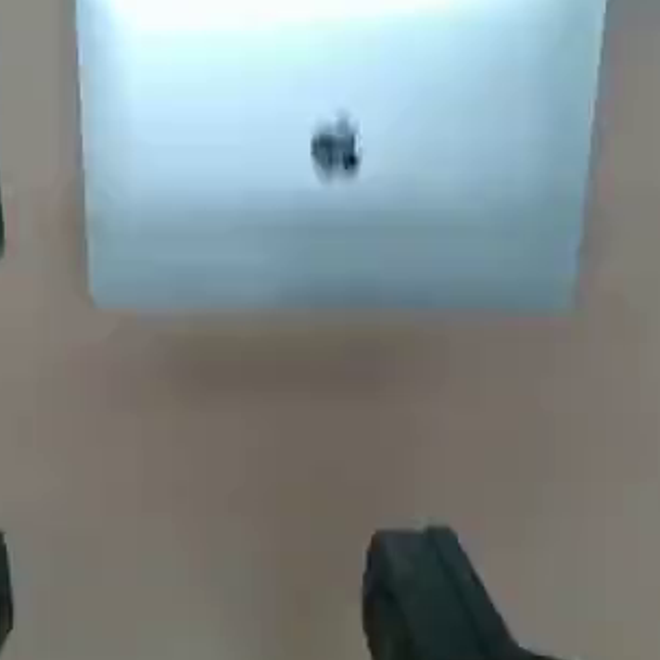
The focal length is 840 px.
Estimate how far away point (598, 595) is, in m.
0.589
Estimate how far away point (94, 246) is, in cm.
52.6
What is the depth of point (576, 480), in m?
0.565
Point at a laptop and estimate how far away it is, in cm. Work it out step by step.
Position in the image: (324, 127)
Endpoints: (81, 129), (591, 129)
Size in pixels = 591 - 81 = 510 px
Actual size ≈ 30.5 cm
Depth = focal length × actual size / size in pixels = 840 × 30.5 / 510 = 50.2 cm
